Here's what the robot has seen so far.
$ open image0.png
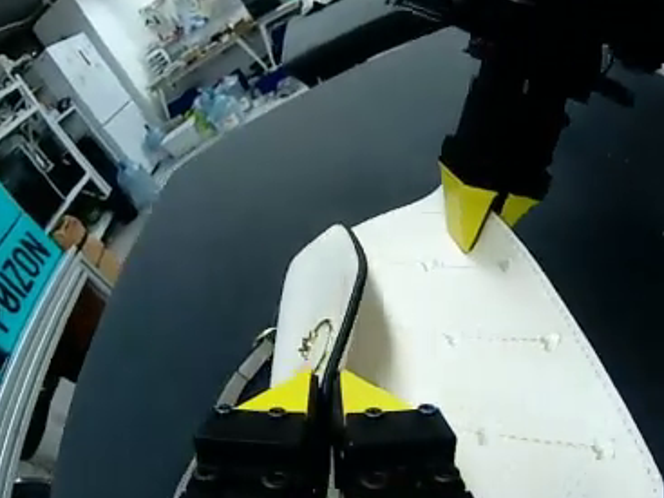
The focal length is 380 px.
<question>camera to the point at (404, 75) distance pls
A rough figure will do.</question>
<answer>around 52 cm</answer>
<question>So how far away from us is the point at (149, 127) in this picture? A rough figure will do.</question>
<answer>around 416 cm</answer>
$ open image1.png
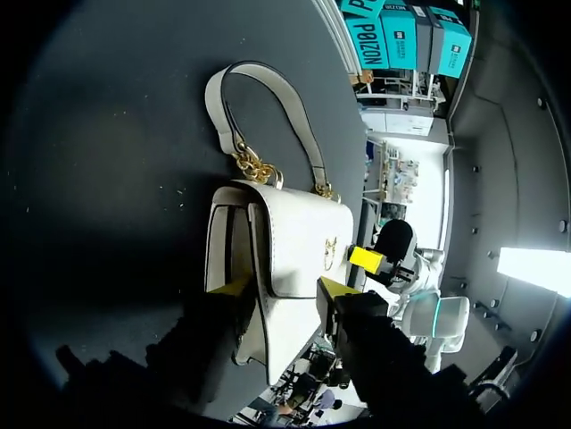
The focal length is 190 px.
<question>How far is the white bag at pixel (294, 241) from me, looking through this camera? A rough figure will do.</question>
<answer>around 12 cm</answer>
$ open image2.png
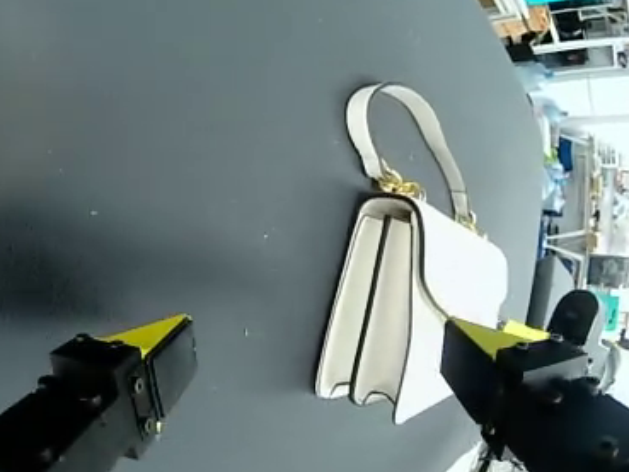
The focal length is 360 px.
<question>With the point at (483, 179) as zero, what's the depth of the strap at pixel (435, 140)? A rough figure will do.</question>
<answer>around -11 cm</answer>
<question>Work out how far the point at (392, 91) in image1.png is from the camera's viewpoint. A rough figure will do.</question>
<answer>around 262 cm</answer>
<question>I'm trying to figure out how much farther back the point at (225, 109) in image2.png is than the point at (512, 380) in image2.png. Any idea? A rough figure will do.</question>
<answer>around 10 cm</answer>
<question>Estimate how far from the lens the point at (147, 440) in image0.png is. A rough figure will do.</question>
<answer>around 26 cm</answer>
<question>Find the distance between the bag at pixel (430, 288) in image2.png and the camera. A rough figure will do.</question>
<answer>around 21 cm</answer>
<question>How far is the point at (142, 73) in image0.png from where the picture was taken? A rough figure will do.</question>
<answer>around 420 cm</answer>
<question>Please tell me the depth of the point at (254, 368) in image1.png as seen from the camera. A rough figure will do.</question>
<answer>around 18 cm</answer>
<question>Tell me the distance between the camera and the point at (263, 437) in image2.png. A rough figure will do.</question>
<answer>around 20 cm</answer>
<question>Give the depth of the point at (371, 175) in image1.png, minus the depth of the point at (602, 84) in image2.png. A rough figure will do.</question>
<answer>160 cm</answer>
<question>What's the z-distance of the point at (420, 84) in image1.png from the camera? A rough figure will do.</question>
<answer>around 206 cm</answer>
